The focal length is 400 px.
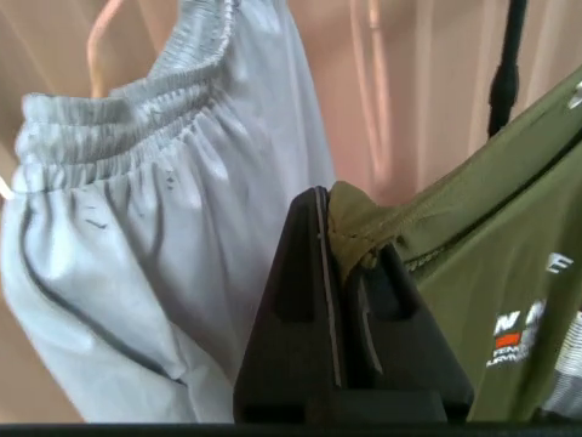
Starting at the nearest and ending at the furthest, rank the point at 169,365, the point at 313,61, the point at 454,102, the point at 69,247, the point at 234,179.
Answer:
the point at 69,247
the point at 169,365
the point at 234,179
the point at 313,61
the point at 454,102

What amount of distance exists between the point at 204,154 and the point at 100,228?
0.10 meters

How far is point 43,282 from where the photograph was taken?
17.5cm

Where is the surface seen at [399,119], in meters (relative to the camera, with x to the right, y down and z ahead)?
(0.224, -0.206, 0.827)

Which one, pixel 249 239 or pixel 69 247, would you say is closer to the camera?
pixel 69 247

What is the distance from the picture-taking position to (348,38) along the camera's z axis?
685 millimetres

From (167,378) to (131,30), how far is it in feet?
1.53

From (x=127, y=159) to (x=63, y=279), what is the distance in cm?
6.7

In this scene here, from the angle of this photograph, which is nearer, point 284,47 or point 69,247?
point 69,247

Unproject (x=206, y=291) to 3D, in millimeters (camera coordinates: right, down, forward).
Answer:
(-60, 52, 284)

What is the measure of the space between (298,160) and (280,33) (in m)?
0.13

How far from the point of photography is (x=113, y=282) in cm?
18.7

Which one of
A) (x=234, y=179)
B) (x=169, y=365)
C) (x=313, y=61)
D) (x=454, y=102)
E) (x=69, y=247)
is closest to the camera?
(x=69, y=247)

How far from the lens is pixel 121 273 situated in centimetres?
18.8

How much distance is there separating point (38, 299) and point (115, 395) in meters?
0.07

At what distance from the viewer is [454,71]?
2.716 ft

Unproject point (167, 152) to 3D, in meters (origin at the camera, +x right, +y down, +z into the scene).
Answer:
(-0.072, -0.038, 0.231)

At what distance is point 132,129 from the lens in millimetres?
206

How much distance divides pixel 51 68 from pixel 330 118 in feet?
1.47

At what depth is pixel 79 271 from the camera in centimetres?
17.7

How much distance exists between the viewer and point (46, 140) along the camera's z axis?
0.17 metres

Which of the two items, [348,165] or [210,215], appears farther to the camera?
[348,165]

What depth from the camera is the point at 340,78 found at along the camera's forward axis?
0.72 metres
